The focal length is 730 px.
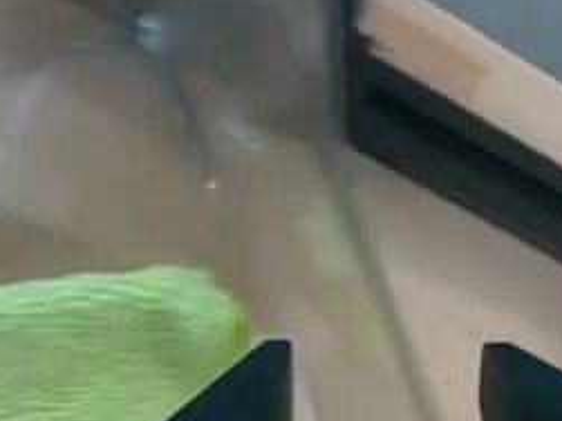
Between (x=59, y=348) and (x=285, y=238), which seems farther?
(x=285, y=238)

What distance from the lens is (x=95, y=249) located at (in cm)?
18.4

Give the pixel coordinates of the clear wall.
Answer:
(334, 186)

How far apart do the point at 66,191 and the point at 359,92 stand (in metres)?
0.07

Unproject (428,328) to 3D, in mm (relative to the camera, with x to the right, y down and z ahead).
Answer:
(42, 33, 201)

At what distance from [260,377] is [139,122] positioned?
0.11 m

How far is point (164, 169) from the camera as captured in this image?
0.609ft

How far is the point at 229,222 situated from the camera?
189 mm

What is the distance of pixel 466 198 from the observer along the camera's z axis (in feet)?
0.61

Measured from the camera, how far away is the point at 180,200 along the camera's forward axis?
0.613ft

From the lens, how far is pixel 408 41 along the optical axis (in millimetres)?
193

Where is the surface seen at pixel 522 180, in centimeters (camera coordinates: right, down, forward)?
(6.3, -0.8, 18.6)

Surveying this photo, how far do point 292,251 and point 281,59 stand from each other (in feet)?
0.17

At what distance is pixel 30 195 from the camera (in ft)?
0.59

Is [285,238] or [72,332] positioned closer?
[72,332]

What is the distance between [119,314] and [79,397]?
0.064ft

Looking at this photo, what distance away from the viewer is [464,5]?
105.1cm
